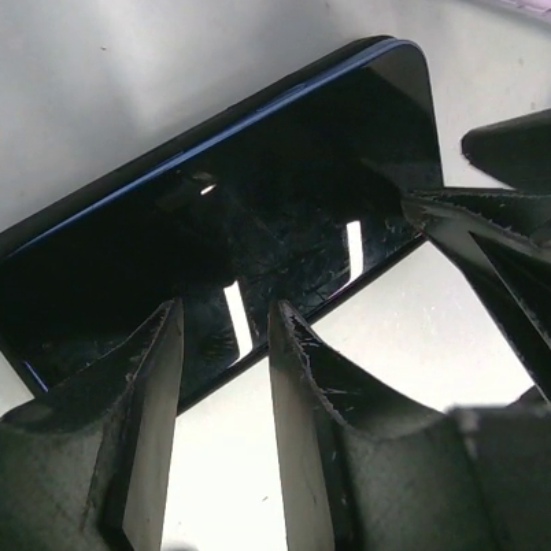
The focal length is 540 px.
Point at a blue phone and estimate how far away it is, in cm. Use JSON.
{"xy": [265, 207], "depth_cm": 15.9}
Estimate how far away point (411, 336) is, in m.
0.217
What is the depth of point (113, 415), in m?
0.071
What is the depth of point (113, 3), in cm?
14.2
